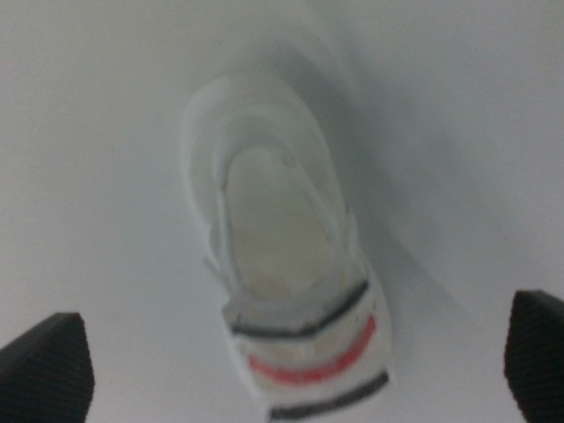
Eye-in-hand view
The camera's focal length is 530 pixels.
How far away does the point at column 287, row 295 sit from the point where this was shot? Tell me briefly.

Its depth is about 18.4 cm.

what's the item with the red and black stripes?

looks like a folded white sock

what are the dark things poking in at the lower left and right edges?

gripper fingertips

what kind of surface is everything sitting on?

plain pale grey surface

